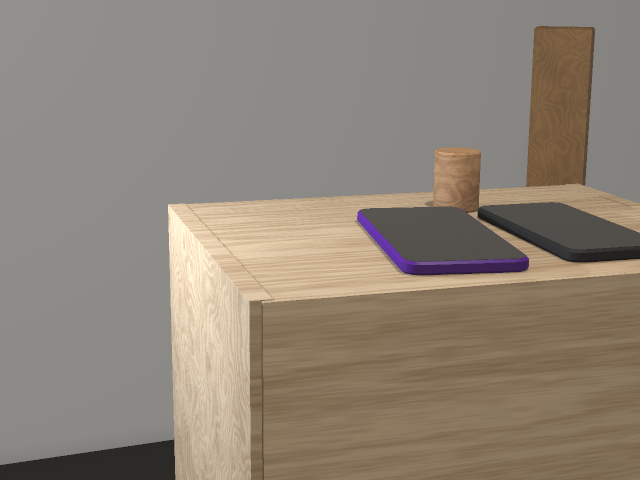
**Question:** Could a parallel gripper set to 0.6 in close around the cylinder?
1) Yes
2) No
**Answer:** 2) No

**Question:** Any idea how far the phone at (440, 241) is from the cylinder at (457, 178)? A rough figure will do.
**Answer:** 5 in

**Question:** From the camera's point of view, is the cylinder or the phone at (440, 241) farther away?
1) the phone
2) the cylinder
**Answer:** 2) the cylinder

